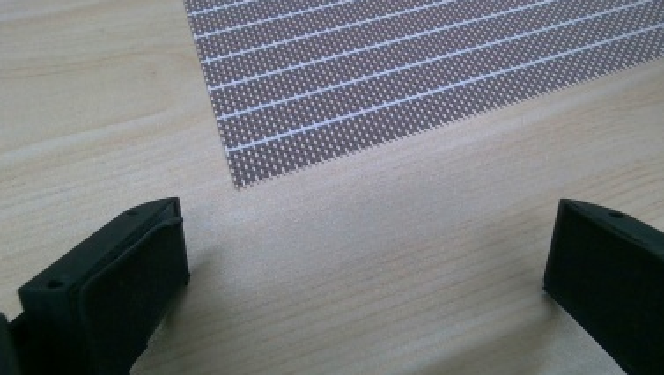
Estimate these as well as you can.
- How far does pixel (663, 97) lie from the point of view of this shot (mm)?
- 126 millimetres.
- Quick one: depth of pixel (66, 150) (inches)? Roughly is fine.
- 5 inches.
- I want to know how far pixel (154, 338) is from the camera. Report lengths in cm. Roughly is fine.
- 9 centimetres.
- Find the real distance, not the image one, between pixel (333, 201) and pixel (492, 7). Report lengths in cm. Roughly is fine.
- 10 centimetres.
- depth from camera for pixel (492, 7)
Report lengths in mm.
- 146 millimetres.
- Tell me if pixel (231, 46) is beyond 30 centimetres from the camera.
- No.
